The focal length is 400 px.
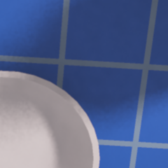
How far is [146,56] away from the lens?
0.700ft

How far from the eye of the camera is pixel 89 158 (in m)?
0.207

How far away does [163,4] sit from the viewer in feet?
0.676

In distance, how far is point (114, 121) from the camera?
0.223 metres

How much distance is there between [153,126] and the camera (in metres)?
0.226

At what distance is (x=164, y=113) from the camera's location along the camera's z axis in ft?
0.737

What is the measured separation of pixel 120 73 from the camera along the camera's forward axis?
214 millimetres
